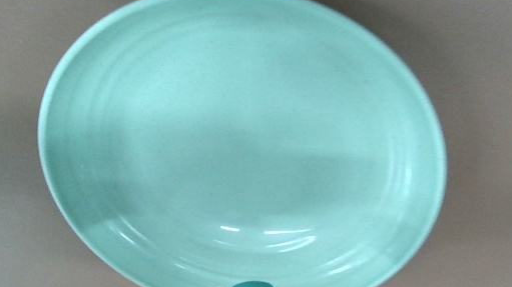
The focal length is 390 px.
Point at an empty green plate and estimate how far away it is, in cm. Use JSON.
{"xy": [237, 141], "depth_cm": 20.6}
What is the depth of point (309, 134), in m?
0.20
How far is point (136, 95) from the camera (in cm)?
19.3
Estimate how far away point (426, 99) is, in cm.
15.7
